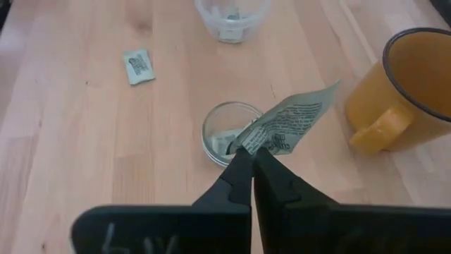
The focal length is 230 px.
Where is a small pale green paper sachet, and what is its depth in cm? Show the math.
Position in the image: (137, 61)
Endpoints: (126, 69), (150, 63)
Size in the image = √((150 - 126)² + (69 - 63)²) = 25 px
Actual size ≈ 3.3 cm
Distance = focal length · actual size / size in the image = 230 · 3.3 / 25 = 30.4 cm
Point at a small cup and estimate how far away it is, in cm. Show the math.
Position in the image: (230, 116)
Endpoints: (207, 155), (242, 103)
Size in the image = √((242 - 207)² + (155 - 103)²) = 63 px
Actual size ≈ 6.6 cm
Distance = focal length · actual size / size in the image = 230 · 6.6 / 63 = 24.1 cm
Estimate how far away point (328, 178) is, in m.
0.26
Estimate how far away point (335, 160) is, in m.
0.27
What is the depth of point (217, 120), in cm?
24.0
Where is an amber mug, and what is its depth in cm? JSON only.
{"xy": [398, 102], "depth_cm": 20.6}
